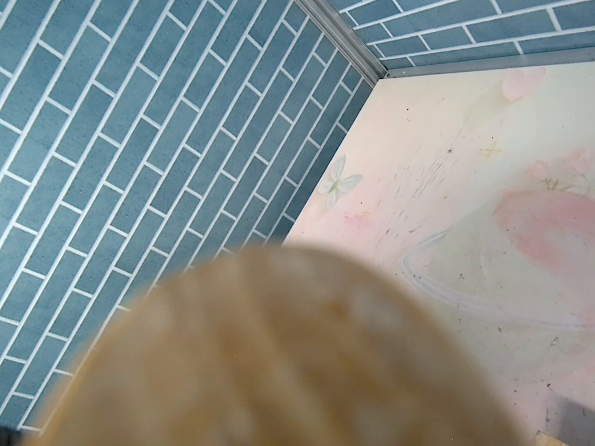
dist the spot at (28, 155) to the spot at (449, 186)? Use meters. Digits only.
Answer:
0.653
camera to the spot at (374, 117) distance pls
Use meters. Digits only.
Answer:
0.718
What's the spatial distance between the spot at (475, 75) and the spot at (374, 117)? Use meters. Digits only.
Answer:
0.197
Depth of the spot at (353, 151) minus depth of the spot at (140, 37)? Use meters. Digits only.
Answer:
0.095
